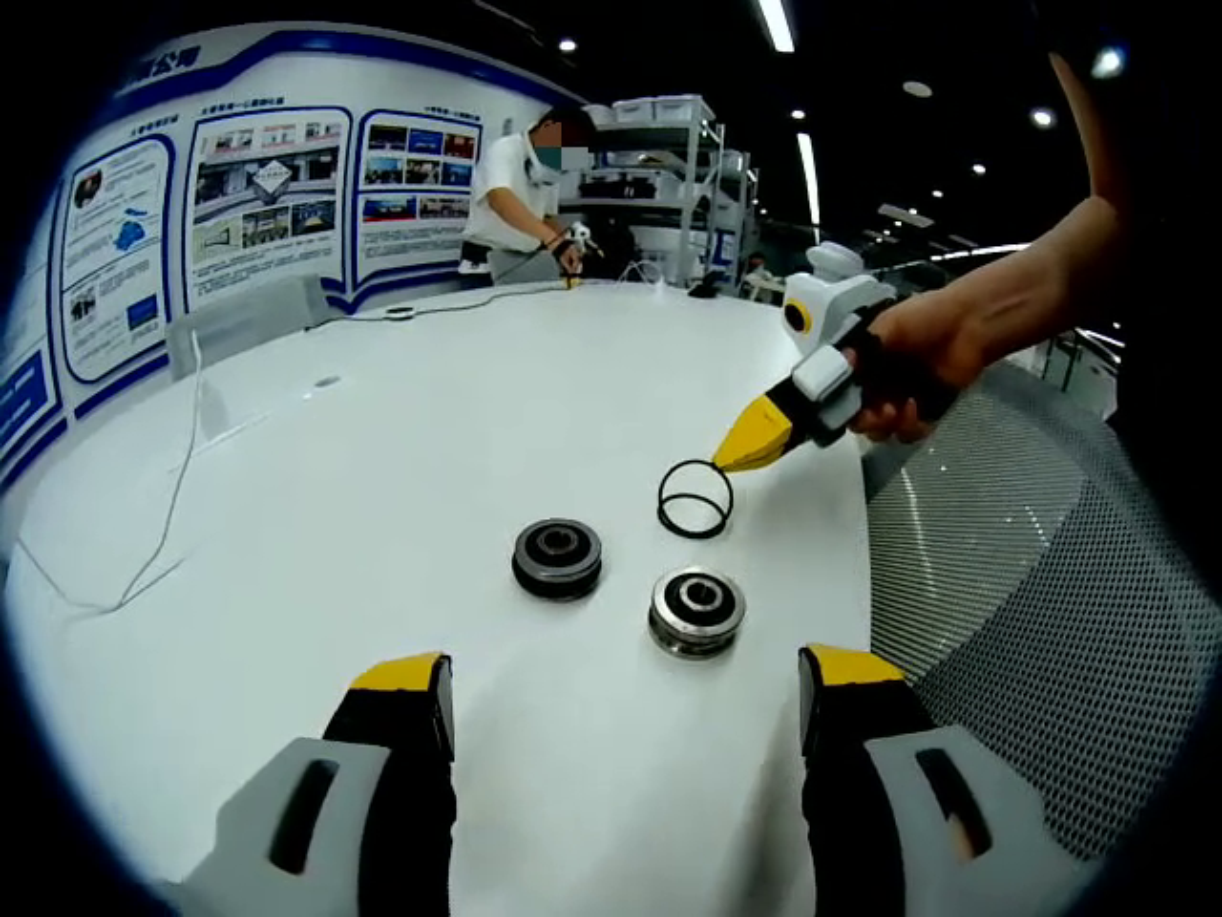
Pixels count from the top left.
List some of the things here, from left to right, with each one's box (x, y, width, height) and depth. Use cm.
black pulley wheel: [512, 518, 89, 84]; 18.2 cm
metal storage shelf: [559, 117, 165, 170]; 177.1 cm
white storage bin: [588, 168, 96, 35]; 208.4 cm
white storage bin: [600, 151, 49, 19]; 294.2 cm
white storage bin: [632, 225, 76, 60]; 250.5 cm
black pulley wheel: [647, 565, 98, 94]; 15.9 cm
white storage bin: [714, 199, 29, 30]; 299.9 cm
metal storage shelf: [714, 151, 44, 132]; 288.5 cm
white storage bin: [722, 151, 23, 27]; 263.6 cm

